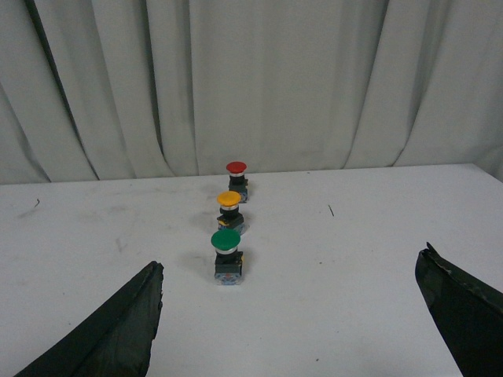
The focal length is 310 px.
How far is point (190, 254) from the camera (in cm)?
49.3
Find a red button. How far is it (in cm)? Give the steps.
Position in the image: (236, 166)
Edges: (226, 167), (246, 167)
Size in the image = 246 - 226 = 20 px
Real size ≈ 3.7 cm
Depth = focal length × real size / size in the image = 310 × 3.7 / 20 = 57.4 cm
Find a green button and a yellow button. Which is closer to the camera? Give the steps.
Green button: at (225, 239), depth ≈ 40.3 cm
Yellow button: at (229, 198), depth ≈ 48.9 cm
Comparison: 40.3 < 48.9
Closer to the camera: green button
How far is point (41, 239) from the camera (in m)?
0.534
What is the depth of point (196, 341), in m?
0.365
